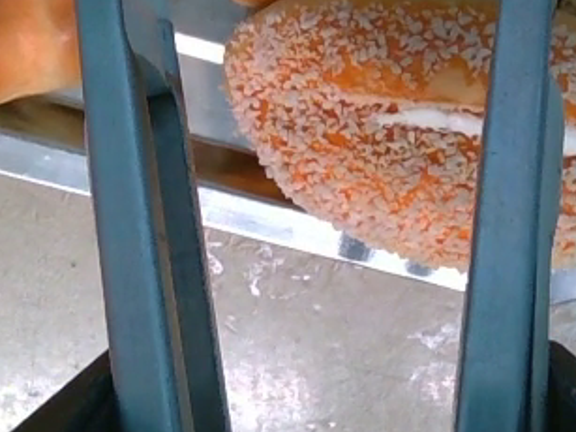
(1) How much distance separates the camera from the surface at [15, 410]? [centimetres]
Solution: 22.9
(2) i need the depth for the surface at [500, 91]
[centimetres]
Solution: 8.1
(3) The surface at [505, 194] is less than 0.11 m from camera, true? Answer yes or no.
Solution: yes
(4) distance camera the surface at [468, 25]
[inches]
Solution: 5.4
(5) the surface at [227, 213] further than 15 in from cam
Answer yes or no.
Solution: no
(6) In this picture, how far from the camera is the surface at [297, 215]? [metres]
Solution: 0.194
